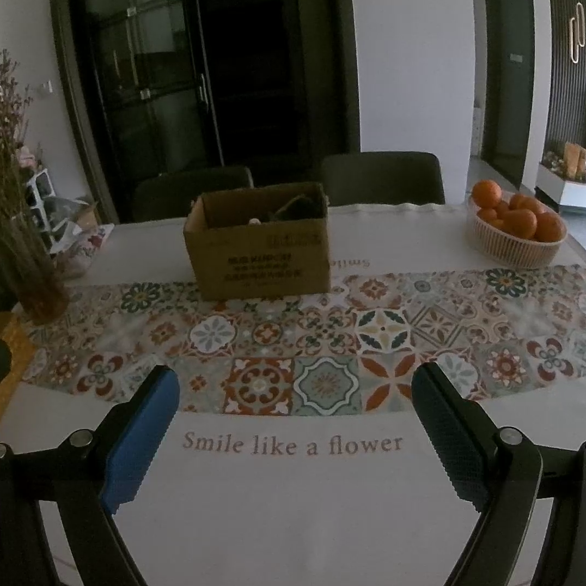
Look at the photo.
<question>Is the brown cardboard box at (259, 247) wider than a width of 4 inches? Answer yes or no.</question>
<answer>yes</answer>
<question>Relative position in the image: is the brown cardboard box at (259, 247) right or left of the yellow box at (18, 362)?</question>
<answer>right</answer>
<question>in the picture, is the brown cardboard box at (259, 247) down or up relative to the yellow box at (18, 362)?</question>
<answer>up</answer>
